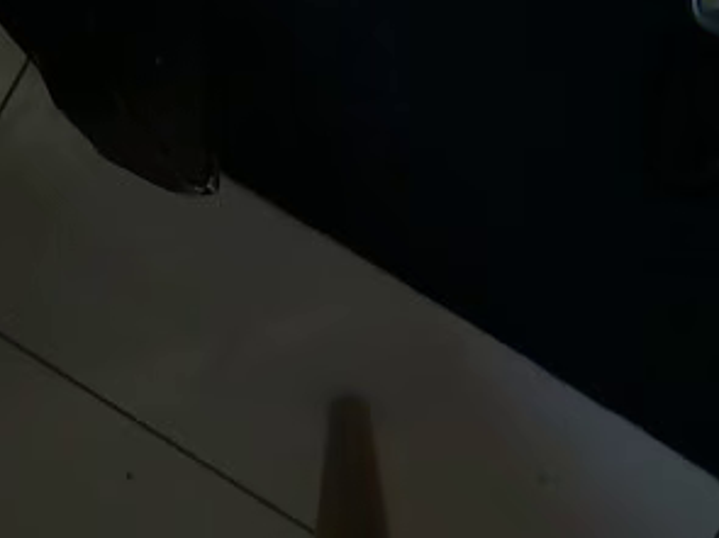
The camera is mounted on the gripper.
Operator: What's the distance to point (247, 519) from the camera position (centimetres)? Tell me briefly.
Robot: Point (247, 519) appears at a camera distance of 67.9cm.
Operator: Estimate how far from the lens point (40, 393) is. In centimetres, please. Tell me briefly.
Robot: Looking through the camera, point (40, 393) is about 70.7cm away.
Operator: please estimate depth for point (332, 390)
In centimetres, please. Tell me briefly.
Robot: Along the camera's viewing axis, point (332, 390) is 66.5cm out.
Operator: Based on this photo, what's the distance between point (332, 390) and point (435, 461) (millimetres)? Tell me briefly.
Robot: Point (332, 390) and point (435, 461) are 85mm apart.
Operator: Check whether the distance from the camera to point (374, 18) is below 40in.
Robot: yes
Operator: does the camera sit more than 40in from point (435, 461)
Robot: no
